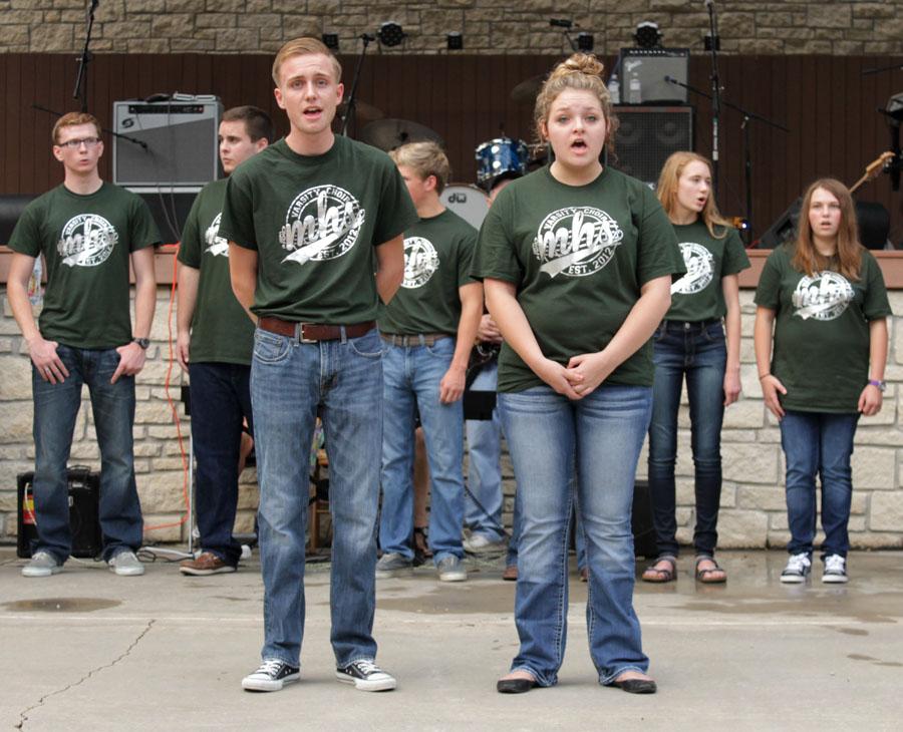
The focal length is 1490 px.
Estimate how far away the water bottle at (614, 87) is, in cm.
1011.7
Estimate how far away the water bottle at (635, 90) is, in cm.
1000.4
